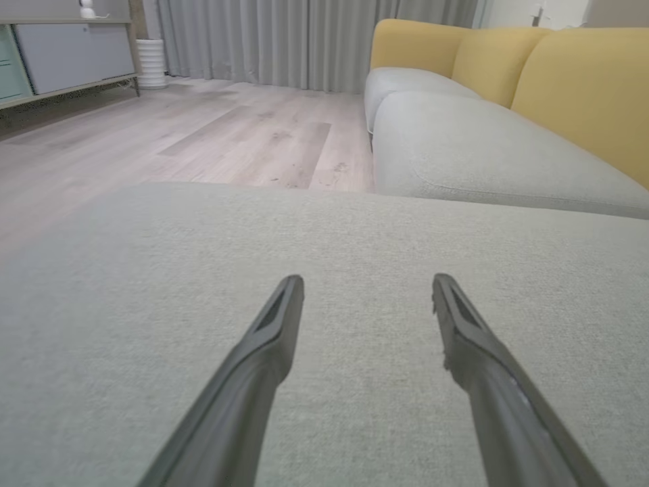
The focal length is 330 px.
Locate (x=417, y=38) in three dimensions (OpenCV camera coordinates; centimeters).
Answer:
(68.8, -152.3, 242.4)

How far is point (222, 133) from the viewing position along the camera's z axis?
1.950m

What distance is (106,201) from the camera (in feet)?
1.377

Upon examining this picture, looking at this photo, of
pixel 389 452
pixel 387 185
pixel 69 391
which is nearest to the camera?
pixel 389 452

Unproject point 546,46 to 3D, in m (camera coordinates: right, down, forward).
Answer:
(0.873, -0.784, 1.215)

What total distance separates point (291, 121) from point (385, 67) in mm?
916

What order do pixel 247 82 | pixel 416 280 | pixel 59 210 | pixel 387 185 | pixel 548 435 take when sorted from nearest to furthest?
pixel 548 435 < pixel 416 280 < pixel 387 185 < pixel 59 210 < pixel 247 82

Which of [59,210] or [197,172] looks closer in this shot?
[59,210]

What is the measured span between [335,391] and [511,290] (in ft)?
0.563

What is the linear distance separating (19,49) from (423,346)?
2.330m

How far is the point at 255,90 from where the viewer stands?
3.193m

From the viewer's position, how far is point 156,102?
2.530 m

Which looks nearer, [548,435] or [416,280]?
[548,435]

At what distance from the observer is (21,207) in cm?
114.7

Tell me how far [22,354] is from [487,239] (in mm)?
385

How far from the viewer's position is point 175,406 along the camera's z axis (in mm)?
188

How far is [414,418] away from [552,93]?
1.382 meters

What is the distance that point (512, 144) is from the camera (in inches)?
28.81

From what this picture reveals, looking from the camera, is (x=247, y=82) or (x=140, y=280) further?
(x=247, y=82)

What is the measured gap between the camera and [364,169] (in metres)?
1.586

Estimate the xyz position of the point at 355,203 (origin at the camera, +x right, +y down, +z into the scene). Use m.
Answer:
(0.039, -0.049, 0.411)

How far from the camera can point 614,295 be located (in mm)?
254

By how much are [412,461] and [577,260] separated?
10.47 inches
